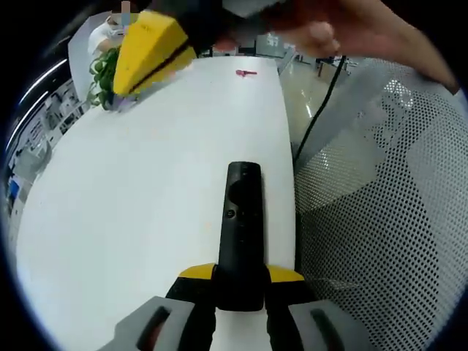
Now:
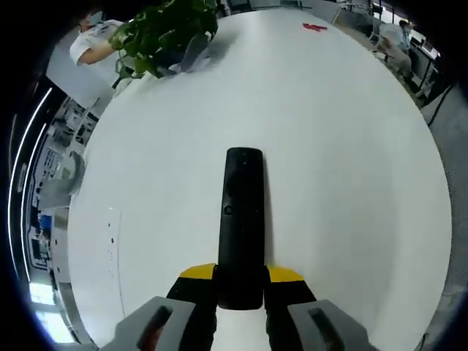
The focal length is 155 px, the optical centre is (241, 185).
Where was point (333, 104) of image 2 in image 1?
[140, 145]
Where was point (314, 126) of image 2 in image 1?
[116, 162]
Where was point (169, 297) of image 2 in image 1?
on the gripper
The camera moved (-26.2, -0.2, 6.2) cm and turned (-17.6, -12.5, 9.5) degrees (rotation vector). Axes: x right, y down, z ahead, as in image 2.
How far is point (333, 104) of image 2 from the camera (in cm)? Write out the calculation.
Same point in image 1: (140, 145)
Lens distortion: too large to triangulate
Depth ≈ 16.1 cm
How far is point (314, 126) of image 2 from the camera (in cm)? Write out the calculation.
Same point in image 1: (116, 162)
Lens distortion: too large to triangulate
Depth ≈ 16.0 cm
